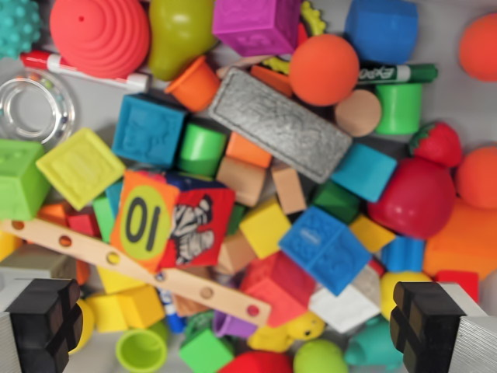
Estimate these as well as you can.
Prompt: Please work out how wide the strawberry at pixel (436, 141) is.
[a] 4.6cm
[b] 0.8cm
[c] 2.6cm
[d] 1.5cm
Response: [a]

Prompt: Need depth of the lime cup at pixel (141, 349) from the camera.
[a] 20.4cm
[b] 30.8cm
[c] 70.2cm
[d] 46.5cm
Response: [d]

Prompt: Nearer to camera: the green pear at pixel (178, 31), or the green marker at pixel (397, 73)?
[a] the green pear
[b] the green marker
Response: [a]

Prompt: how far away is the yellow cube at pixel (264, 227) from the camera in this shot
[a] 14.1cm
[b] 39.4cm
[c] 23.5cm
[d] 8.4cm
Response: [b]

Prompt: In the real world, how wide is the grey textured brick at pixel (279, 123)?
[a] 15.3cm
[b] 7.3cm
[c] 10.5cm
[d] 5.0cm
Response: [d]

